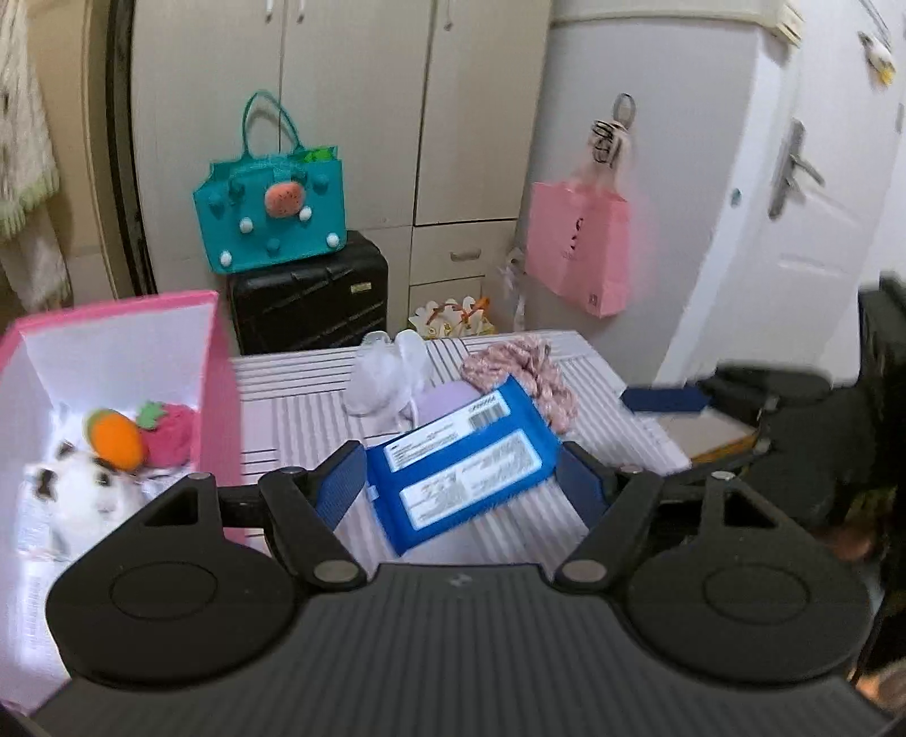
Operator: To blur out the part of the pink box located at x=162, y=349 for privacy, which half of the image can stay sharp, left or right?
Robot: Right
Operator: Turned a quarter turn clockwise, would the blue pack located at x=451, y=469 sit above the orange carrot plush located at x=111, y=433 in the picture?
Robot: No
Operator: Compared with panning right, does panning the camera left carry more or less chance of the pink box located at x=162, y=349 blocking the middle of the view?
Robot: More
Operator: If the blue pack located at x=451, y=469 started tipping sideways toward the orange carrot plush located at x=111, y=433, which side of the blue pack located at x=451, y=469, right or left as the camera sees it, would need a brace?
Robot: Left
